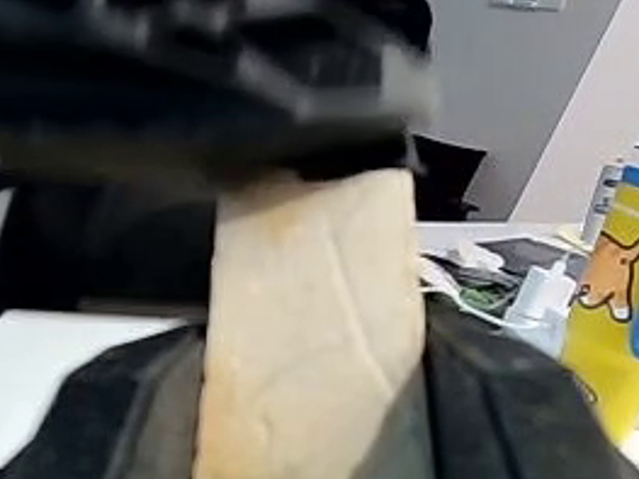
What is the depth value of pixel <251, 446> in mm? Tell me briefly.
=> Maybe 80 mm.
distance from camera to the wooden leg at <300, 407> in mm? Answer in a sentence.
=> I'd estimate 82 mm.
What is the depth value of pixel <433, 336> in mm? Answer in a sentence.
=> I'd say 85 mm.
